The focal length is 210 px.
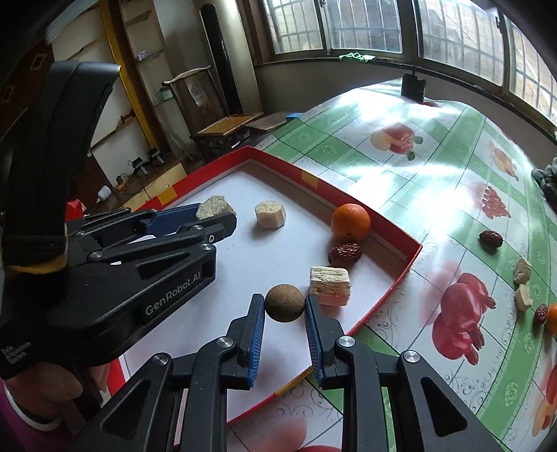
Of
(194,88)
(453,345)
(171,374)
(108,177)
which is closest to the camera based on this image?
(171,374)

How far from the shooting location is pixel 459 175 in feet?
0.750

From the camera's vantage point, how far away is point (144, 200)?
53.57 inches

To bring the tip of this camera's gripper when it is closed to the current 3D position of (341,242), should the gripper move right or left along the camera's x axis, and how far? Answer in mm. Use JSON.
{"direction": "right", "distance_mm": 51}

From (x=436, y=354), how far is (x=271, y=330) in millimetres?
129

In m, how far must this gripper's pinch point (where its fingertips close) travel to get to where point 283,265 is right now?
0.055

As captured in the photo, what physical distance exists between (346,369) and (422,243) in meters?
0.166

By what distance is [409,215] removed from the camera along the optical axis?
201 mm

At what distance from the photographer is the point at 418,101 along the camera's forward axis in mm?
316

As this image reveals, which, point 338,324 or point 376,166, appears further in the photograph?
point 376,166

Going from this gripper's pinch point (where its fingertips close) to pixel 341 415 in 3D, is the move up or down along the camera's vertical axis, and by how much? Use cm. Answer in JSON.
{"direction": "down", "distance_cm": 7.5}

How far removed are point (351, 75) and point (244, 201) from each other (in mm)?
1413

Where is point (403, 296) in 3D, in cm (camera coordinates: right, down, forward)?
(9.9, 3.9, 15.0)

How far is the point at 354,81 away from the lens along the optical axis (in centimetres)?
103.0

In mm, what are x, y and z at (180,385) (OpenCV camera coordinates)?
(-37, 51, 61)

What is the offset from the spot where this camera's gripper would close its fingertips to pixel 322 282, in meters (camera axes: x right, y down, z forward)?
(0.026, -0.013, 0.009)

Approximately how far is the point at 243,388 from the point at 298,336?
0.082 metres

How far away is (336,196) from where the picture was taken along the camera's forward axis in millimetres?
200

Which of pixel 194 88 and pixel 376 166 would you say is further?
pixel 194 88

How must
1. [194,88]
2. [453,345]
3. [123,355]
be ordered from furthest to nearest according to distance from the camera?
1. [194,88]
2. [123,355]
3. [453,345]

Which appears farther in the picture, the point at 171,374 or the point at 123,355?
the point at 123,355

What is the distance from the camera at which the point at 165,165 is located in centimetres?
144.4

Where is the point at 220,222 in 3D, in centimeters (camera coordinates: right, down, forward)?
(-4.3, -1.8, 14.9)

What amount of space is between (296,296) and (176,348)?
11.1 cm

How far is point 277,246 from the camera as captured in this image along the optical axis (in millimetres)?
194

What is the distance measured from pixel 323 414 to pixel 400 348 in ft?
0.235

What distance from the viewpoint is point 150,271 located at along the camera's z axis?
77 millimetres
